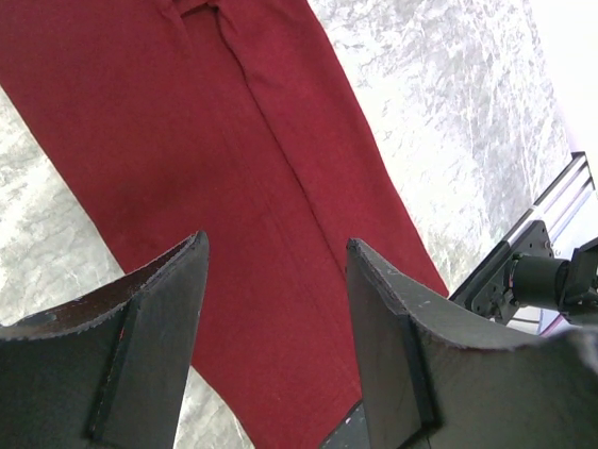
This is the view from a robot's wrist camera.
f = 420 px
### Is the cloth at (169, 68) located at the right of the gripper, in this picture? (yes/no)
No.

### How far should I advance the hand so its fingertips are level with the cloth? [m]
0.172

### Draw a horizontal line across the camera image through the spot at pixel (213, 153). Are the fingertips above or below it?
Below.

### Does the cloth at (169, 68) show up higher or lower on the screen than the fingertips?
Higher.

